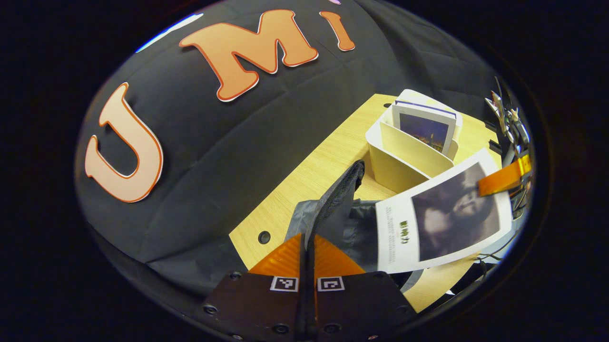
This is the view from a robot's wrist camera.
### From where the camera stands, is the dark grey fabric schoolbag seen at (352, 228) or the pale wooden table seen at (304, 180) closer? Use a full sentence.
Comparing how far the dark grey fabric schoolbag seen at (352, 228) and the pale wooden table seen at (304, 180) are from the camera, the nearer is the dark grey fabric schoolbag.

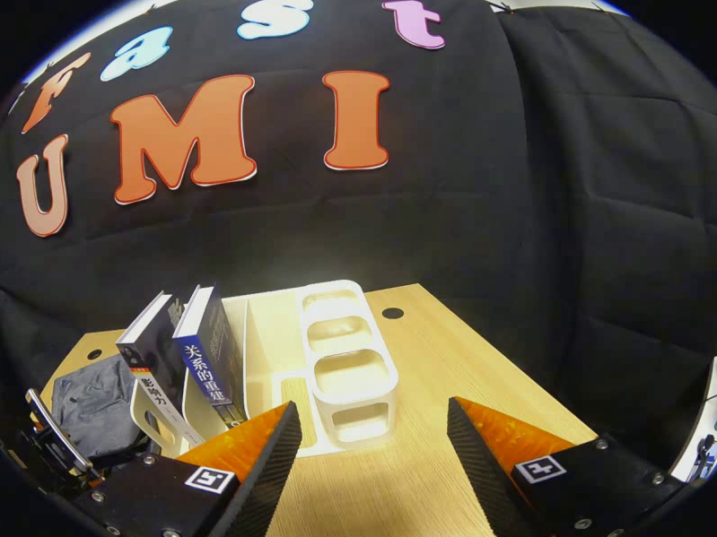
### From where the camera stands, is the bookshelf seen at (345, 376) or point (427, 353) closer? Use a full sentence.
Comparing how far the bookshelf seen at (345, 376) and point (427, 353) are from the camera, the nearer is the bookshelf seen at (345, 376).

